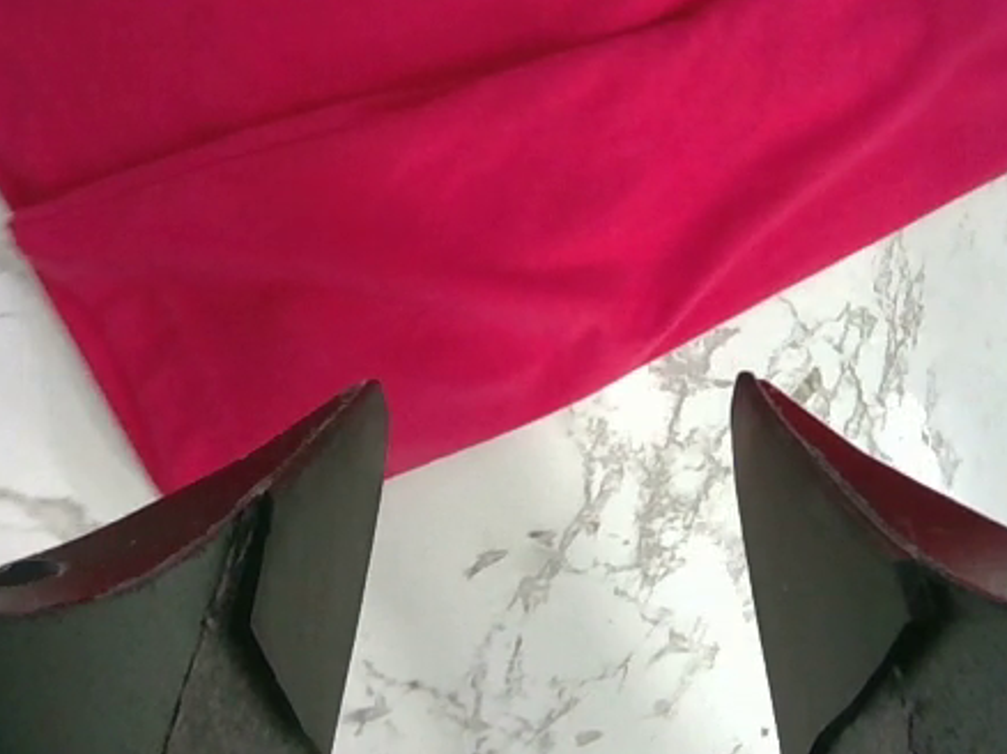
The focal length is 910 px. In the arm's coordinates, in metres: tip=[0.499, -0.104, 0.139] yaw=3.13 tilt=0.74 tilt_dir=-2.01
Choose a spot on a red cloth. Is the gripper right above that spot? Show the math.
Red cloth: pixel (573, 77)
Spot straight below the gripper: (412, 267)
Offset right in the image: about 0.046 m
Offset up in the image: about 0.053 m
Image right, in the arm's axes = (cos(yaw), sin(yaw)) = (cos(3.13), sin(3.13)) = (-1.000, 0.012)
Image up, in the arm's axes = (-sin(yaw), cos(yaw)) = (-0.012, -1.000)
Move = offset right * image right + offset up * image up = 0.046 * (-1.000, 0.012) + 0.053 * (-0.012, -1.000) = (-0.047, -0.052) m
Target = tip + move = (0.499, -0.104) + (-0.047, -0.052) = (0.452, -0.156) m
Length of the move = sqrt((-0.047)^2 + (-0.052)^2) = 0.070 m
Lined up (within 0.02 m)? 0.070 >= 0.02, so no
